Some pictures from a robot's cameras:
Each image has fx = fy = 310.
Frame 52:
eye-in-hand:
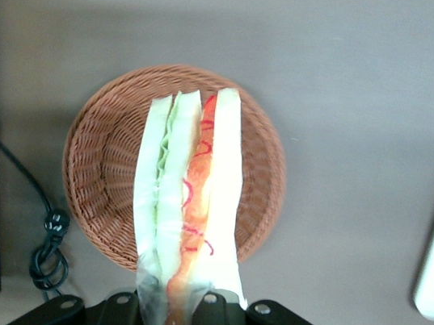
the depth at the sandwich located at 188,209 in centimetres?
It's about 12.9 centimeters away.
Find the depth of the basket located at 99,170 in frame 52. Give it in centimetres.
It's about 45.0 centimeters away.
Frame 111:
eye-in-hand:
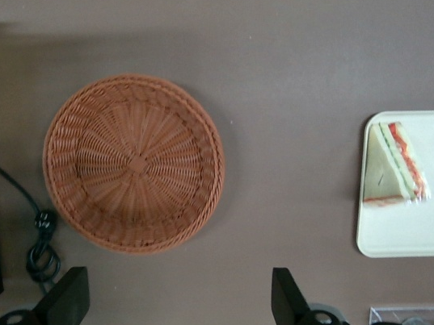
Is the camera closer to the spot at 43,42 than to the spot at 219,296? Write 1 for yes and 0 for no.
1
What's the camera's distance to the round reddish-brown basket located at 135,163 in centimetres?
The round reddish-brown basket located at 135,163 sits about 53.8 centimeters away.
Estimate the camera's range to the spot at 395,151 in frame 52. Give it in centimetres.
That's 44.8 centimeters.
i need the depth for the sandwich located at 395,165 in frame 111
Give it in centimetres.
About 49.3 centimeters.
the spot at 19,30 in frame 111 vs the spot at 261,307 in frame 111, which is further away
The spot at 261,307 in frame 111.
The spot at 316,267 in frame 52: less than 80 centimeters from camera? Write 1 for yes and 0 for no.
1
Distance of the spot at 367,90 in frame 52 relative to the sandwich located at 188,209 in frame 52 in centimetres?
The distance is about 38.8 centimeters.
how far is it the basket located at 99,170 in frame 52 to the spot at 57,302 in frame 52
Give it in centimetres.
I get 36.2 centimeters.
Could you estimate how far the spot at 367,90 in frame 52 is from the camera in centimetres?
Somewhere near 43.1 centimeters.
